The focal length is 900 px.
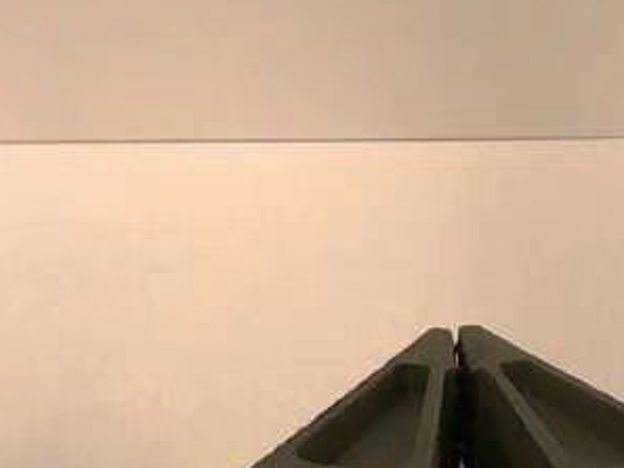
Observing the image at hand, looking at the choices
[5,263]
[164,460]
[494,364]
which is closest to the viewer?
[494,364]

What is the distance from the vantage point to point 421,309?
591mm

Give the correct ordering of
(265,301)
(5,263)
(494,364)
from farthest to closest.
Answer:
(5,263) → (265,301) → (494,364)

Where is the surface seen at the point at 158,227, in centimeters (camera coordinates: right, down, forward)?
(-11.1, -0.5, 68.0)

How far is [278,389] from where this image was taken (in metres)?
0.565

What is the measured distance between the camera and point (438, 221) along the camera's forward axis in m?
0.643

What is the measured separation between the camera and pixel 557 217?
630mm

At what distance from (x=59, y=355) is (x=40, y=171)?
7.56 inches

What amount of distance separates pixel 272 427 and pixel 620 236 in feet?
0.894

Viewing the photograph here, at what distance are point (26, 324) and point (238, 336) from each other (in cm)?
15.0

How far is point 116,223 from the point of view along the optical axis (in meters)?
0.688

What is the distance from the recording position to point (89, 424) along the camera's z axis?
570 millimetres

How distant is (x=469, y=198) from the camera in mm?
654

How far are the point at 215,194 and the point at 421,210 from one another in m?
0.159

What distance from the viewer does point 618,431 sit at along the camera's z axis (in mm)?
94

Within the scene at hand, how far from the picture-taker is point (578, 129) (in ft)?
2.238

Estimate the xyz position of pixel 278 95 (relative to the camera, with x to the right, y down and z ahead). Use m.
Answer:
(-0.024, -0.109, 0.704)

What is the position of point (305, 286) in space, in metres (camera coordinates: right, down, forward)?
(-0.002, 0.036, 0.620)

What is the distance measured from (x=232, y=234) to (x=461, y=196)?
0.171 meters

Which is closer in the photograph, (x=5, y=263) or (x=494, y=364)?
(x=494, y=364)

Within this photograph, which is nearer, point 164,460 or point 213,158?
point 164,460

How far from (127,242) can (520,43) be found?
323 millimetres
